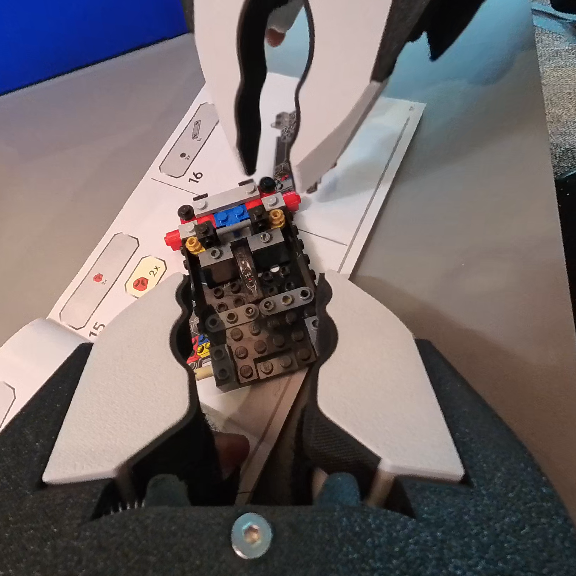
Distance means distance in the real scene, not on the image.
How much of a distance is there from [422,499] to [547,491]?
0.021 meters

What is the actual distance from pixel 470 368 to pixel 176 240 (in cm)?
13.8

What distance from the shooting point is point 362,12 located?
0.338ft

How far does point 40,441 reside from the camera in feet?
0.202

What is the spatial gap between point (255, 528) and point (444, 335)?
0.397 ft

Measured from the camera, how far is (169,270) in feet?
0.546

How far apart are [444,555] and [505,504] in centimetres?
1.8

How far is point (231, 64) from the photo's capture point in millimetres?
127

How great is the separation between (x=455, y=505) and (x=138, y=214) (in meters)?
0.182

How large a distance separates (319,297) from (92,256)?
126mm

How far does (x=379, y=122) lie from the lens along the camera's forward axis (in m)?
0.193

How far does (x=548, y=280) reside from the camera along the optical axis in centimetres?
15.6

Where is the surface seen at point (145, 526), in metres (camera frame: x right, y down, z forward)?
(-0.022, 0.036, 0.048)

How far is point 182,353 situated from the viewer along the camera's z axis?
0.096m

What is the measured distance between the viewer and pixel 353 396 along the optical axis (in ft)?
0.252

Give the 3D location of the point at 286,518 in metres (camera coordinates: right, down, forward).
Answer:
(-0.001, 0.035, 0.051)

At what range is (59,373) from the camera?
0.077 meters

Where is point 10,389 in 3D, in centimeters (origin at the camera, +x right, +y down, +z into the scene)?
(-11.8, 4.3, 13.1)
